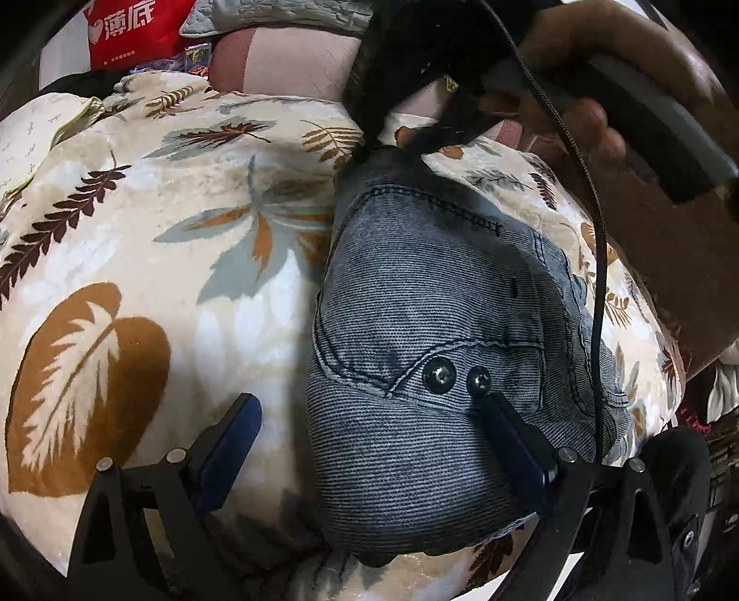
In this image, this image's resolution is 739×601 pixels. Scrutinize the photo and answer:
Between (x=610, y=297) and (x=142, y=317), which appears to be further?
(x=610, y=297)

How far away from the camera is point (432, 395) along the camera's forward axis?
10.1 cm

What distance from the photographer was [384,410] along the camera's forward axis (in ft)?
0.306

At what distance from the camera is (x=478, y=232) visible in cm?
15.1

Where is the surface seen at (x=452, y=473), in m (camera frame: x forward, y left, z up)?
(0.081, -0.028, -0.052)

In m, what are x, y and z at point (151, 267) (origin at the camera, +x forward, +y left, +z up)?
(0.132, 0.130, 0.030)

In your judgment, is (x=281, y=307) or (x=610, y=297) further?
(x=610, y=297)

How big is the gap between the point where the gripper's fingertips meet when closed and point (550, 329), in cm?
10.5

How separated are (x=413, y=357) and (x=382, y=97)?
5.32 inches

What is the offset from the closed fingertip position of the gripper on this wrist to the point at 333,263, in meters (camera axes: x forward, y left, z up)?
(0.002, 0.016, 0.060)

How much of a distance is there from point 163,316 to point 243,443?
0.268 feet

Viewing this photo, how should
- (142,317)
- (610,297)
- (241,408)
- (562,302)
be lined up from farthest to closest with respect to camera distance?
(610,297) > (562,302) > (142,317) > (241,408)

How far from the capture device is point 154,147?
0.686ft

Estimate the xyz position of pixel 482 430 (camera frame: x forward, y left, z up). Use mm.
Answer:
(98, -45, -44)

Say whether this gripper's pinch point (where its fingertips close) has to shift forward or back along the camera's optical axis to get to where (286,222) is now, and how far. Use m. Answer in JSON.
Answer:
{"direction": "forward", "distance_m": 0.056}

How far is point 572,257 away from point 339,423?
34.3 centimetres

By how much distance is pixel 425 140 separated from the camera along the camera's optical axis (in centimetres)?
18.2

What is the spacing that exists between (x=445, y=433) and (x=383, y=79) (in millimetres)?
168

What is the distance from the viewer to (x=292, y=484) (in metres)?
0.100

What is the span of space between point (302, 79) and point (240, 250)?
1.698ft

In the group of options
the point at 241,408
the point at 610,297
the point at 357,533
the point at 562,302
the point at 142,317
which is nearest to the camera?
the point at 357,533

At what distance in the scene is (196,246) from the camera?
0.151 metres

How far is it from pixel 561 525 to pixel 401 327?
3.35 inches

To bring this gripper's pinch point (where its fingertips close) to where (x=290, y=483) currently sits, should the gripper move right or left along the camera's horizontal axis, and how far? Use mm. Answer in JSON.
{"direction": "left", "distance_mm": 31}

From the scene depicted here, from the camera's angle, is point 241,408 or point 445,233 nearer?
point 241,408

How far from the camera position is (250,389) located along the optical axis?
11.6cm

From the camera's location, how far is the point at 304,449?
10.9 centimetres
